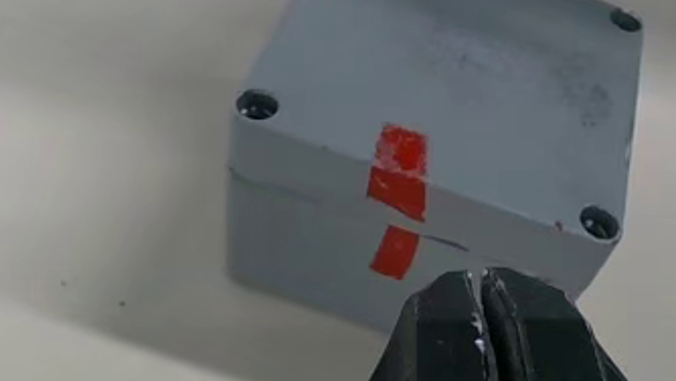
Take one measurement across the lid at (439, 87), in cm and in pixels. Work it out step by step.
Real span ~ 7.1 cm
Edges: (272, 40), (630, 142)
Span in the image = sqrt((630 - 272)**2 + (142 - 40)**2) = 372 px
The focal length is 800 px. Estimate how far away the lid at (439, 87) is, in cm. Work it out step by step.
Distance = focal length * real span / span in the image = 800 * 7.1 / 372 = 15.3 cm
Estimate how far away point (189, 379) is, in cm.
15.9
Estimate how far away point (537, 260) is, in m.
0.143
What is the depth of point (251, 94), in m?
0.138
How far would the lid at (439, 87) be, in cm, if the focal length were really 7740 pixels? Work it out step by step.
Distance = focal length * real span / span in the image = 7740 * 7.1 / 372 = 147.7 cm
